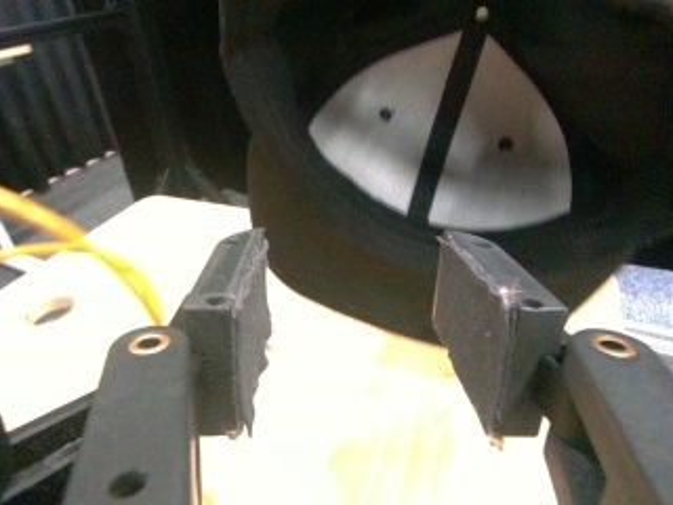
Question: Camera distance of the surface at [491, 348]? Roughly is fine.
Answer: 8 cm

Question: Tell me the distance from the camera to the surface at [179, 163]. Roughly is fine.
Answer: 153 cm

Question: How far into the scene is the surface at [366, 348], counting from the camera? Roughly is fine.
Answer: 39 cm

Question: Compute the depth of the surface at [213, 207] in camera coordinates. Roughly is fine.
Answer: 63 cm

